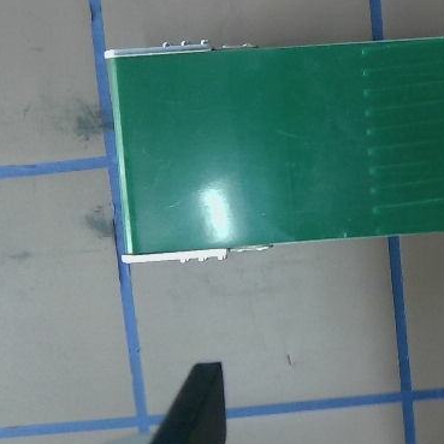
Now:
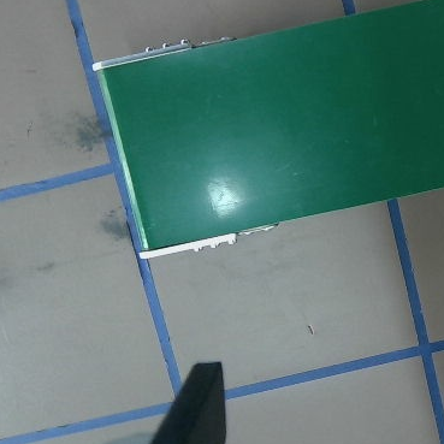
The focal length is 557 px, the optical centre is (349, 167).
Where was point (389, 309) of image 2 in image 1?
[374, 350]
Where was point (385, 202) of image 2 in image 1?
[386, 238]
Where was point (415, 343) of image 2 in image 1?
[397, 389]
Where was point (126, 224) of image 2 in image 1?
[113, 223]
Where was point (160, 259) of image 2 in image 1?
[143, 265]
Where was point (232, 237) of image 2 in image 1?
[223, 253]
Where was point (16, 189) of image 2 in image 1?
[2, 169]
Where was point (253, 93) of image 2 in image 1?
[267, 105]
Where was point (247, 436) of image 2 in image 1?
out of view
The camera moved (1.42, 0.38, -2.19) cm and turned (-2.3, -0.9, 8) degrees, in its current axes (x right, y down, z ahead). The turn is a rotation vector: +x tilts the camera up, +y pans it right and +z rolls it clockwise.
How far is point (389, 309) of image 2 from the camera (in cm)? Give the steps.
In image 1: (374, 350)
Lens distortion: small
Without the rotation = (374, 350) rotated by (2.3, 0.9, -8) degrees = (406, 320)
Disparity in x = 406 - 389 = 17 px
Pixels from centre = 406 - 349 = 57 px
Depth = (focal length · move right - pixels from centre · move ahead) / disparity = (557 · 1.42 - 57 · (-2.19)) / 17 = (790.94 - (-124.83)) / 17 = 915.77 / 17 = 53.9 cm
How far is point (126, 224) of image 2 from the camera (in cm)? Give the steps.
In image 1: (113, 223)
Lens distortion: small
Without the rotation = (113, 223) rotated by (2.3, 0.9, -8) degrees = (133, 232)
Disparity in y = 232 - 224 = 8 px, too small to triangulate
Depth ≈ 52.0 cm
